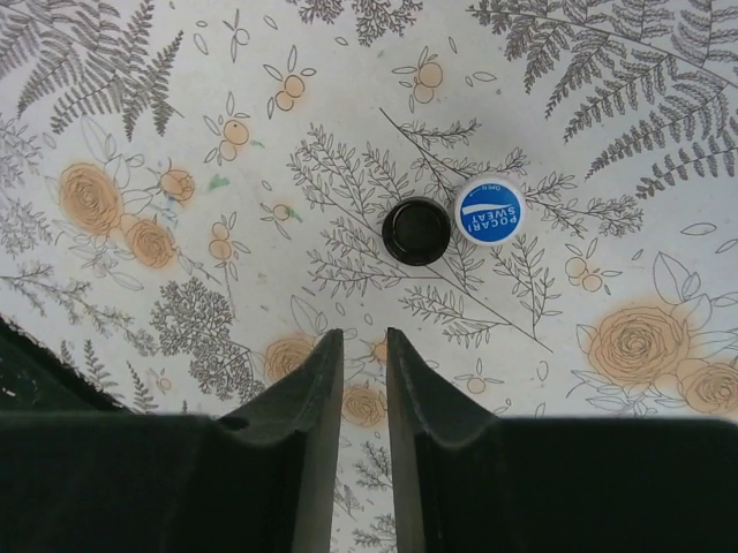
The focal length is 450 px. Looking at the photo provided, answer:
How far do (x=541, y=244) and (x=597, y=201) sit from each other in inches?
1.14

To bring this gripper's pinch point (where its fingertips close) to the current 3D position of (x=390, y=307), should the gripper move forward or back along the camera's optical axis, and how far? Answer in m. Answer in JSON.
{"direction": "forward", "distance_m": 0.080}

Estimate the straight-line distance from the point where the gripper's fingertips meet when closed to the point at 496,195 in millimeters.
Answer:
84

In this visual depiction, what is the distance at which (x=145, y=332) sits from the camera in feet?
0.885

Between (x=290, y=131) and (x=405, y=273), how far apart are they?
3.39 inches

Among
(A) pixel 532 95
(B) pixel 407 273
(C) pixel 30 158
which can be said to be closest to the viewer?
(A) pixel 532 95

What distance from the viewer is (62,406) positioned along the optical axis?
31.5cm

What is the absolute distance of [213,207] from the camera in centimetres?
23.2

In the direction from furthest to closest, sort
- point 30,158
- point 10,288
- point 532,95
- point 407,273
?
point 10,288 > point 30,158 > point 407,273 > point 532,95

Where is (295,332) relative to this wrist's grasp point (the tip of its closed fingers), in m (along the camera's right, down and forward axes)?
(-0.039, 0.009, 0.097)

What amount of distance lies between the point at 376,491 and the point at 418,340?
10.6cm

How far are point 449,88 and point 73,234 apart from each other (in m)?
0.221

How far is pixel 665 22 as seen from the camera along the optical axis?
0.545 ft

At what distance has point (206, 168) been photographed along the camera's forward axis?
0.741 ft

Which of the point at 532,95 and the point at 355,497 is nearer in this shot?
the point at 532,95

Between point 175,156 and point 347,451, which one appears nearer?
point 175,156

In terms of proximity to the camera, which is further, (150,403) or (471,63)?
(150,403)

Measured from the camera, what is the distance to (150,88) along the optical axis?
0.218 metres

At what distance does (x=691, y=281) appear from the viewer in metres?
0.194

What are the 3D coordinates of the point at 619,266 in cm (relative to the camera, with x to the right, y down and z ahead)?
(11.0, -0.7, 19.8)

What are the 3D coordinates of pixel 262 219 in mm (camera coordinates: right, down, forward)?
(-54, -31, 228)

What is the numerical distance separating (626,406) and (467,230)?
12.0 centimetres

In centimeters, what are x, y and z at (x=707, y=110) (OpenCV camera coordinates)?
(13.0, -6.6, 17.2)

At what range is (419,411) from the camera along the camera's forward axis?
3.18 inches

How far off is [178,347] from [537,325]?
202 mm

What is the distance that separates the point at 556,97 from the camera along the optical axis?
0.596 feet

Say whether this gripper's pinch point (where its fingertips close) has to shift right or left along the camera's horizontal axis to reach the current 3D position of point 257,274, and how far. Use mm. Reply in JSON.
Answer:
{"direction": "left", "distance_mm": 58}
